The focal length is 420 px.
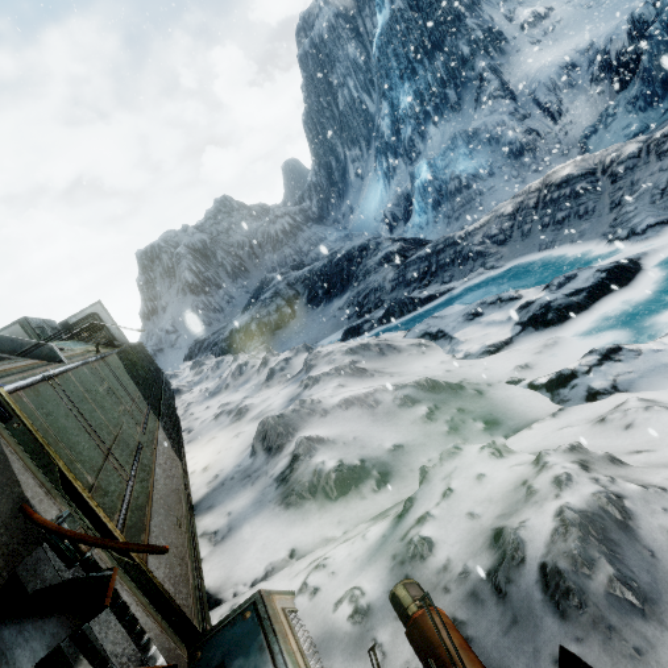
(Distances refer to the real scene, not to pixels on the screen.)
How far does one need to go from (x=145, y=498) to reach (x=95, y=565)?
3.61 metres

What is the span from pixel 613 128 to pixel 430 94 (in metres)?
14.9

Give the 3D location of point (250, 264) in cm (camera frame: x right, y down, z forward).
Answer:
(-760, -619, 3801)

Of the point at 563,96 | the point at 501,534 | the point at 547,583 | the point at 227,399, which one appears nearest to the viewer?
the point at 547,583

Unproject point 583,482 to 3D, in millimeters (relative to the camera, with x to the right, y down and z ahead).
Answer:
(1677, 1021, 2940)

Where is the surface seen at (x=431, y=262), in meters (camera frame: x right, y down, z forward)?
(3.54, -2.58, 16.19)

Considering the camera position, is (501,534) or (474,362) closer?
(501,534)

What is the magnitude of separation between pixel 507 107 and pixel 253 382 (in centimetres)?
2325

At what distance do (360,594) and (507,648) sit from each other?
45.0 inches

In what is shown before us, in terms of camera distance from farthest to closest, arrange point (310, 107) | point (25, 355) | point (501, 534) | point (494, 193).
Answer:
point (310, 107) → point (494, 193) → point (25, 355) → point (501, 534)

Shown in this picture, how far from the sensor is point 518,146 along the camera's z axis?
926 inches

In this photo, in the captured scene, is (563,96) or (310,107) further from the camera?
(310,107)

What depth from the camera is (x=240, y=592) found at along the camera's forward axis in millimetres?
4152

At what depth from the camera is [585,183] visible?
13065 millimetres

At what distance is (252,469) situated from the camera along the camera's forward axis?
667cm

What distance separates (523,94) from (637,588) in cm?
3097

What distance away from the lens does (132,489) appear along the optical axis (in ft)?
13.9

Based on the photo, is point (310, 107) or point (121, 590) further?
point (310, 107)

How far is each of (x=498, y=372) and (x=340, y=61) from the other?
46.5 metres

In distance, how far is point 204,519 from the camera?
5960mm

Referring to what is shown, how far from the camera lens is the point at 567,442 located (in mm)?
4577

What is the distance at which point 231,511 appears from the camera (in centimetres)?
578

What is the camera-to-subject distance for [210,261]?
37.0m
